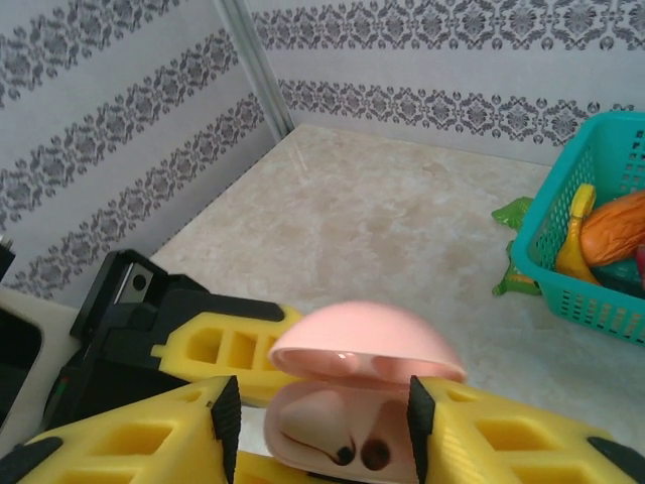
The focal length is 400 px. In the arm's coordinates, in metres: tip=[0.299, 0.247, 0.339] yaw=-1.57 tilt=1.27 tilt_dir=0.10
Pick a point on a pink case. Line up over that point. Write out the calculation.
Pink case: pixel (337, 424)
Spot straight below the gripper: (330, 403)
Error right in the picture ~ 0.001 m
Error up in the picture ~ -0.004 m
Picture right, in the arm's axes = (cos(yaw), sin(yaw)) = (cos(-1.57), sin(-1.57)) = (0.001, -1.000)
Picture up, in the arm's axes = (-sin(yaw), cos(yaw)) = (1.000, 0.001)
Move = error right * picture right + error up * picture up = 0.001 * (0.001, -1.000) + (-0.004) * (1.000, 0.001) = (-0.004, -0.001) m
Target = tip + move = (0.299, 0.247) + (-0.004, -0.001) = (0.295, 0.246) m
Length of the move = sqrt((-0.004)**2 + (-0.001)**2) = 0.004 m
Lined up already (within 0.02 m)? 0.004 < 0.02, so yes
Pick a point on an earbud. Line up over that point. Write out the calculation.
Earbud: pixel (314, 420)
Spot straight below the gripper: (330, 403)
Error right in the picture ~ -0.004 m
Error up in the picture ~ -0.003 m
Picture right, in the arm's axes = (cos(yaw), sin(yaw)) = (cos(-1.57), sin(-1.57)) = (0.001, -1.000)
Picture up, in the arm's axes = (-sin(yaw), cos(yaw)) = (1.000, 0.001)
Move = error right * picture right + error up * picture up = -0.004 * (0.001, -1.000) + (-0.003) * (1.000, 0.001) = (-0.003, 0.004) m
Target = tip + move = (0.299, 0.247) + (-0.003, 0.004) = (0.296, 0.251) m
Length of the move = sqrt((-0.003)**2 + 0.004**2) = 0.005 m
Lined up already (within 0.02 m)? 0.005 < 0.02, so yes
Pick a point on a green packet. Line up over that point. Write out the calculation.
Green packet: pixel (516, 282)
Spot straight below the gripper: (330, 403)
Error right in the picture ~ 0.135 m
Error up in the picture ~ 0.251 m
Picture right, in the arm's axes = (cos(yaw), sin(yaw)) = (cos(-1.57), sin(-1.57)) = (0.001, -1.000)
Picture up, in the arm's axes = (-sin(yaw), cos(yaw)) = (1.000, 0.001)
Move = error right * picture right + error up * picture up = 0.135 * (0.001, -1.000) + 0.251 * (1.000, 0.001) = (0.251, -0.135) m
Target = tip + move = (0.299, 0.247) + (0.251, -0.135) = (0.550, 0.112) m
Length of the move = sqrt(0.251**2 + (-0.135)**2) = 0.285 m
Lined up already (within 0.02 m)? 0.285 >= 0.02, so no
